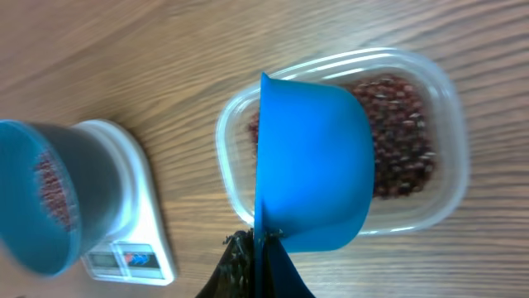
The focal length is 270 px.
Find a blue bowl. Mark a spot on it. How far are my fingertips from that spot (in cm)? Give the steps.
Where the fingertips would meet: at (261, 246), depth ≈ 9.5 cm
Blue bowl: at (55, 218), depth ≈ 34.4 cm
Ahead = object depth - fingertip depth = 34.4 - 9.5 = 24.9 cm
Right of the fingertips ≈ -26.7 cm
Down from the fingertips ≈ 5.6 cm
Straight-line distance = √(ahead² + right² + down²) = √(24.9² + (-26.7)² + 5.6²) = 36.9 cm
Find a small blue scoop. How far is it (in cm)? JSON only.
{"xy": [315, 148], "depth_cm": 10.1}
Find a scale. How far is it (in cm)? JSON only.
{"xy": [131, 257], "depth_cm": 35.1}
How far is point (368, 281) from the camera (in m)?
0.26
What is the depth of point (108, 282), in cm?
40.9
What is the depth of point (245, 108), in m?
0.21
